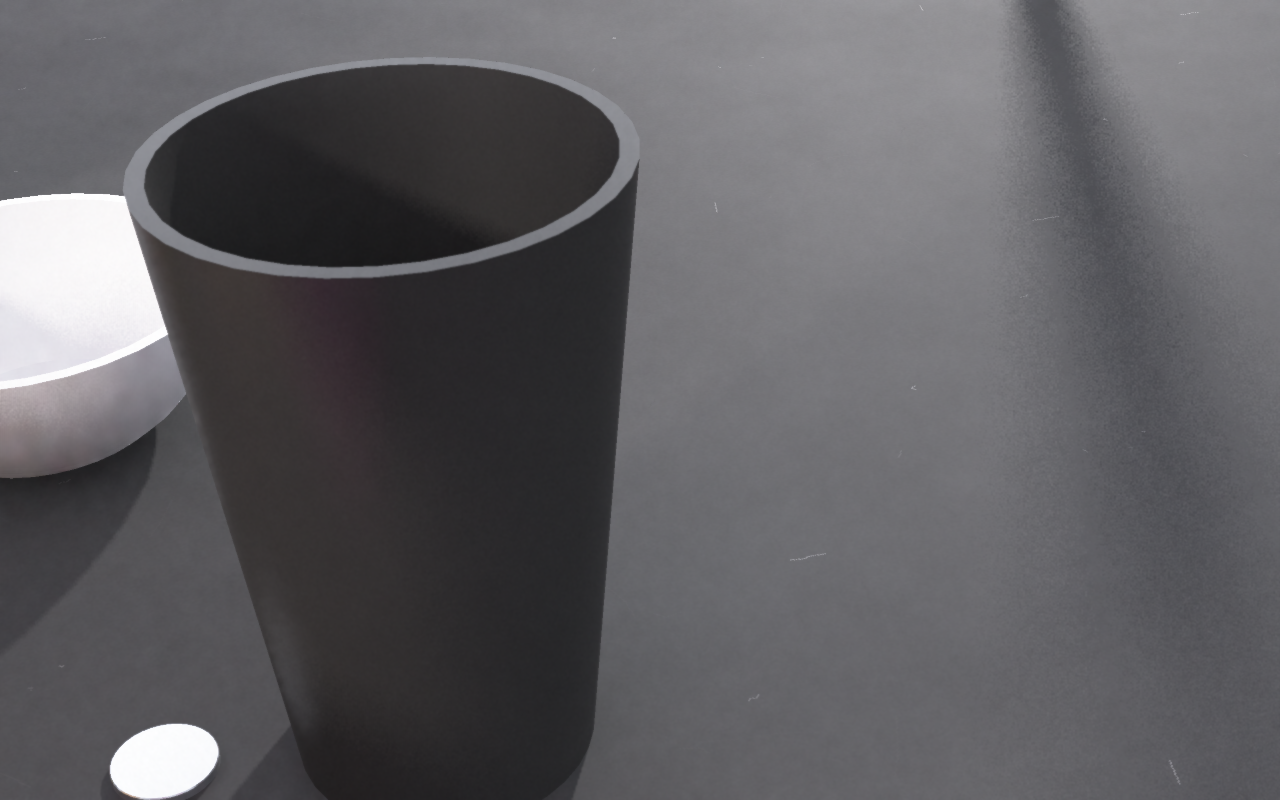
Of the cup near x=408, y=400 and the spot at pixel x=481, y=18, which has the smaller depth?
Of the cup near x=408, y=400 and the spot at pixel x=481, y=18, nearest the camera position is the cup near x=408, y=400.
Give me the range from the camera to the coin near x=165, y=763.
The coin near x=165, y=763 appears at a camera distance of 33 cm.
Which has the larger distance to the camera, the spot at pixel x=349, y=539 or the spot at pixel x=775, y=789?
As for the spot at pixel x=349, y=539 and the spot at pixel x=775, y=789, the farther away is the spot at pixel x=775, y=789.
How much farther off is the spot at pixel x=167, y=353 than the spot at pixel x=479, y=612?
Along the depth axis, the spot at pixel x=167, y=353 lies beyond the spot at pixel x=479, y=612 by 10 cm.
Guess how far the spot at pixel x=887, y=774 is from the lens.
The z-distance from the camera to the spot at pixel x=887, y=774 is 32 cm.
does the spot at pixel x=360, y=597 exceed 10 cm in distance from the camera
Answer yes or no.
yes
